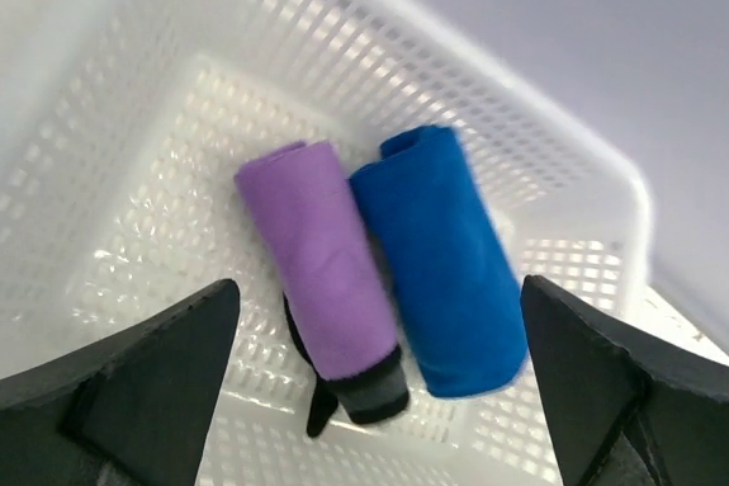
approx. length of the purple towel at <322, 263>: 6.2 inches
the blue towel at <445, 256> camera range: 11.1 inches
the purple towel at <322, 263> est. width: 2.1 inches
